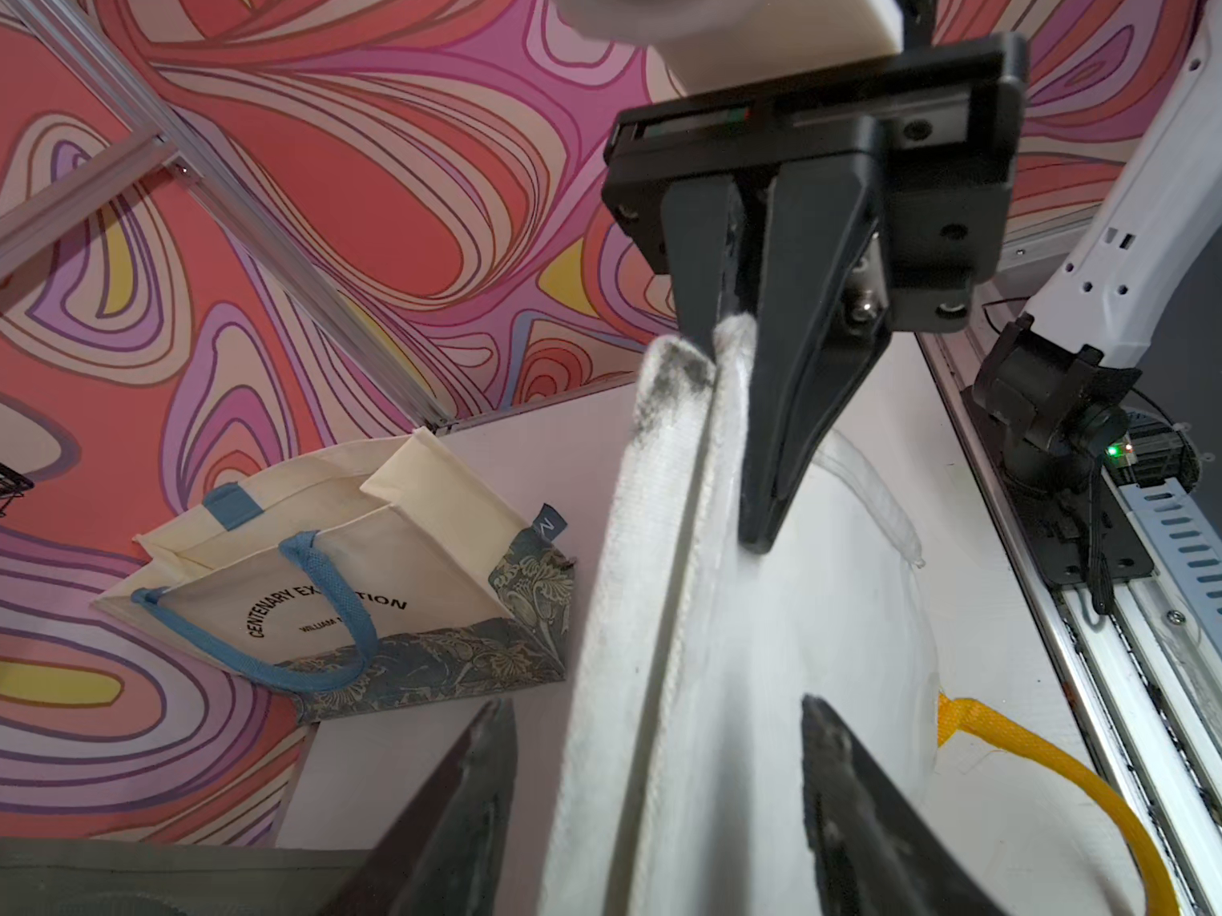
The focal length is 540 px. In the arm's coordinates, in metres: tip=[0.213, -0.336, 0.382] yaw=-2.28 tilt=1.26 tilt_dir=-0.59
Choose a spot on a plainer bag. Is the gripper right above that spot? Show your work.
Plainer bag: at (352, 577)
Where the gripper would land: (652, 730)
Offset right in the image ≈ -0.323 m
Offset up in the image ≈ 0.189 m
Image right, in the arm's axes = (cos(yaw), sin(yaw)) = (cos(-2.28), sin(-2.28)) = (-0.651, -0.759)
Image up, in the arm's axes = (-sin(yaw), cos(yaw)) = (0.759, -0.651)
Move = offset right × image right + offset up × image up = -0.323 × (-0.651, -0.759) + 0.189 × (0.759, -0.651) = (0.354, 0.122) m
Goal = tip + move = (0.213, -0.336) + (0.354, 0.122) = (0.567, -0.214) m
Length of the move = √(0.354² + 0.122²) = 0.374 m
Lined up (within 0.02 m)? 0.374 ≥ 0.02, so no
